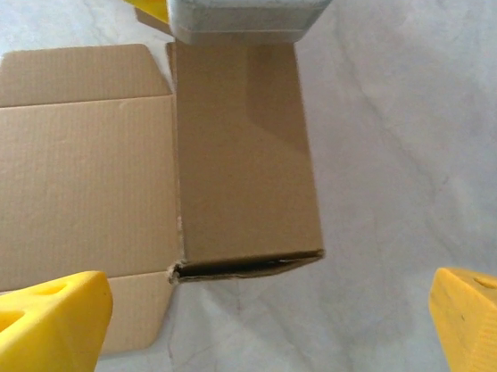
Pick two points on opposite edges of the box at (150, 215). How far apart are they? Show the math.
Physical size ≈ 23.3 cm
Endpoints: (141, 46), (157, 333)
Size in pixels = √((157 - 141)² + (333 - 46)²) = 287 px
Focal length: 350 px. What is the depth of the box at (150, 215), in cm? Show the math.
Distance from the camera = focal length × physical size / size in pixels = 350 × 23.3 / 287 = 28.4 cm
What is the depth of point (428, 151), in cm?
30.6
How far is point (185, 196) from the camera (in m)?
0.099
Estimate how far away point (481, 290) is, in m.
0.075
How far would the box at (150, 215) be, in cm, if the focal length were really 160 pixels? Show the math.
Distance from the camera = focal length × physical size / size in pixels = 160 × 23.3 / 287 = 13.0 cm
